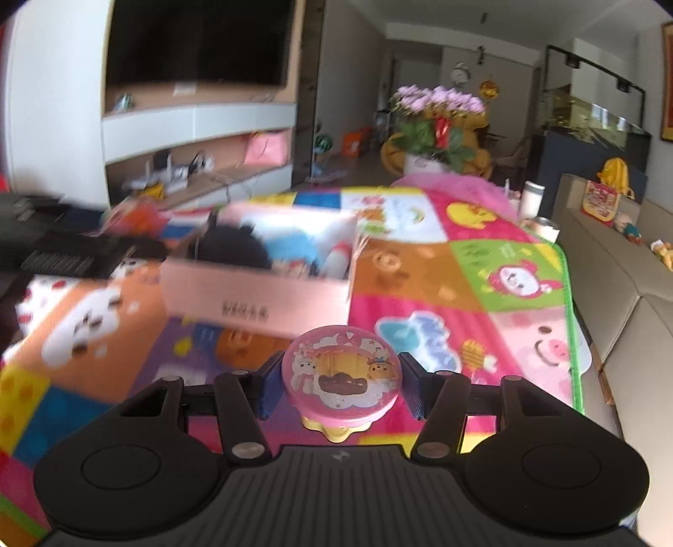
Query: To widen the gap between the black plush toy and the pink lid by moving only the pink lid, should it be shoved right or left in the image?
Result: Right
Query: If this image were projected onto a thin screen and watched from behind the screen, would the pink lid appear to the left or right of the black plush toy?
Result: Left
